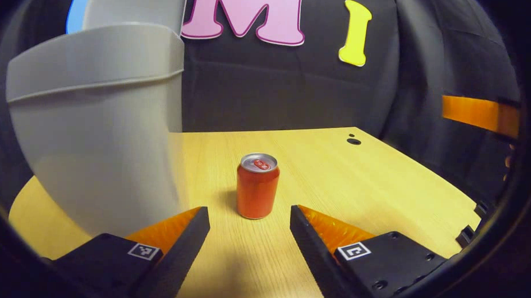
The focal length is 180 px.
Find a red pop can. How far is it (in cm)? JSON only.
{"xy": [258, 186], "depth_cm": 24.7}
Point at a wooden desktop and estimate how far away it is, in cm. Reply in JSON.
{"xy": [353, 184], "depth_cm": 37.2}
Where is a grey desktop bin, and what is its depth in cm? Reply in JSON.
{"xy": [95, 127], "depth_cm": 9.5}
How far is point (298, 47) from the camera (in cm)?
49.8
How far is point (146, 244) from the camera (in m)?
0.071
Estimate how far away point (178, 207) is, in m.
0.187
